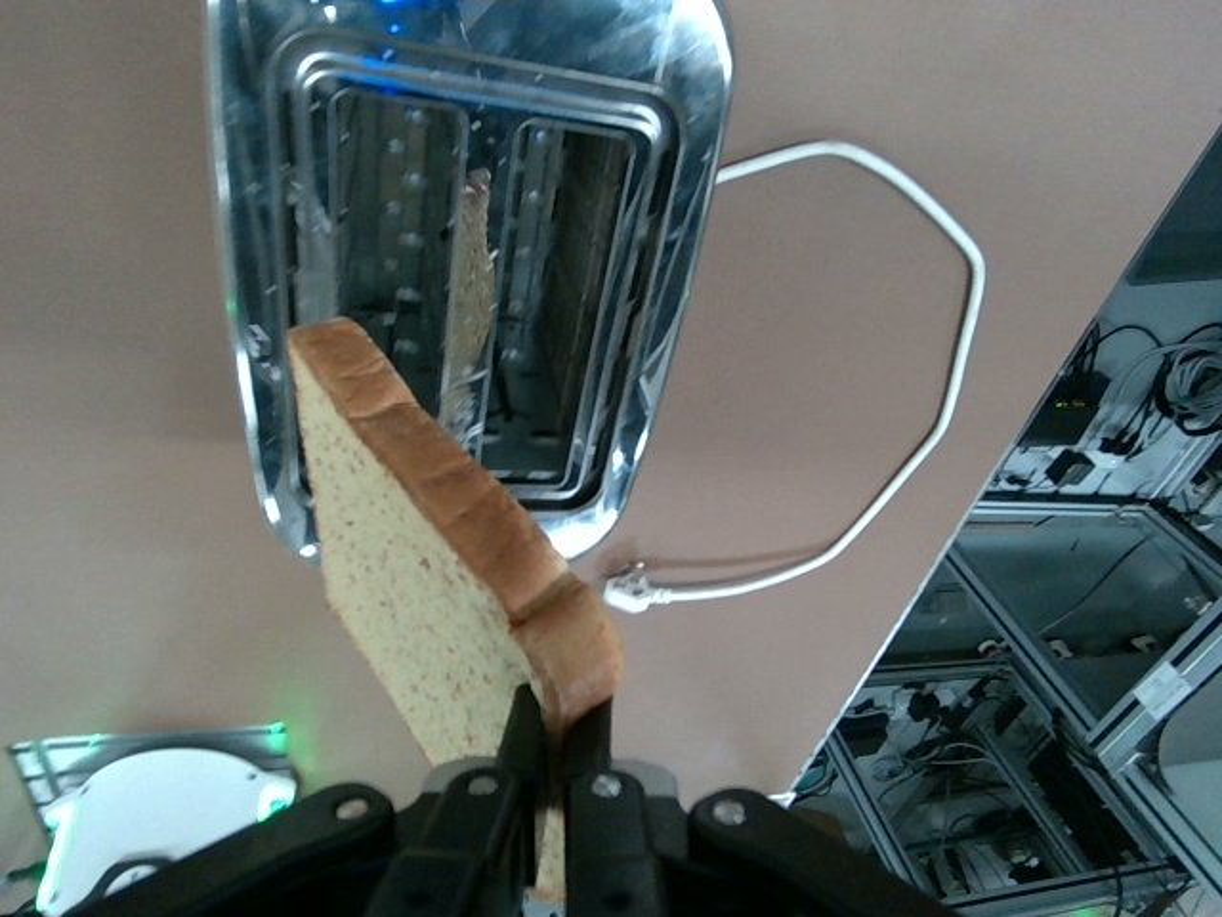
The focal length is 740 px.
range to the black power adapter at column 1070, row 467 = 173.4 centimetres
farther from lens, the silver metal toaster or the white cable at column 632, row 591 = The white cable
